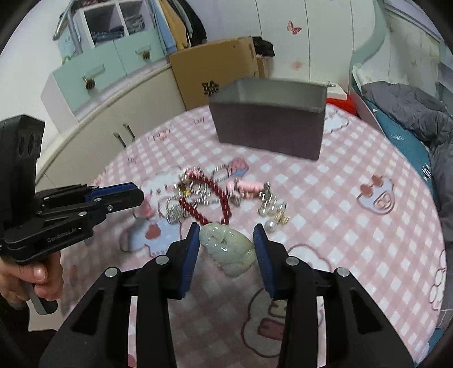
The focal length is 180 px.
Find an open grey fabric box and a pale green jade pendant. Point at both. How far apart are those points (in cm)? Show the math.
Open grey fabric box: at (269, 124), depth ≈ 18.5 cm
Pale green jade pendant: at (229, 251), depth ≈ 11.5 cm
Gap in the image plane ≈ 12.3 cm
Depth gap = 18.5 − 11.5 = 7.0 cm
Straight-line distance = √(gap in the image plane² + depth gap²) = √(12.3² + 7.0²) = 14.2 cm
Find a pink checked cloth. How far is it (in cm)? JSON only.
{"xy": [325, 198], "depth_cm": 15.6}
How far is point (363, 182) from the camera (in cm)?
15.4
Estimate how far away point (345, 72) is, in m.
1.004
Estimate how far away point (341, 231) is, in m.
0.130
